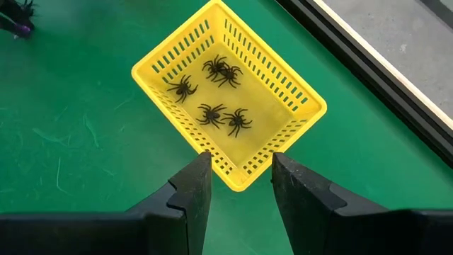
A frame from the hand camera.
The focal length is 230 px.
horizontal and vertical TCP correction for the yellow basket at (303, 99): 6.4 centimeters to the right / 0.1 centimeters up
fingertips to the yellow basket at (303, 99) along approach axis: 12.4 centimeters
